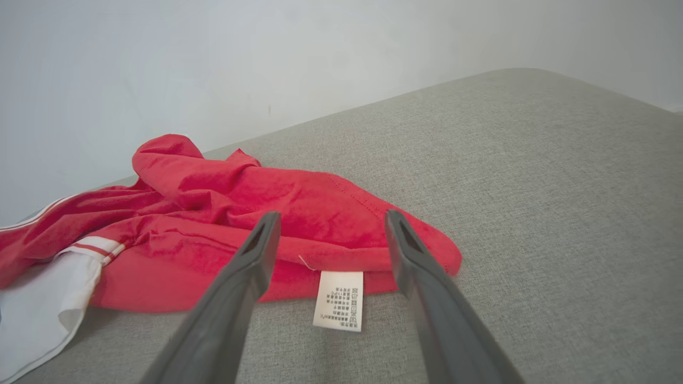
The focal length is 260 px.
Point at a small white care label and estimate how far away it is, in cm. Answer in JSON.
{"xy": [338, 300], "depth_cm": 15.2}
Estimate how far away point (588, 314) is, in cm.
12.9
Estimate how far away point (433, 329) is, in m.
0.066
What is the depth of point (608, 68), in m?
0.549
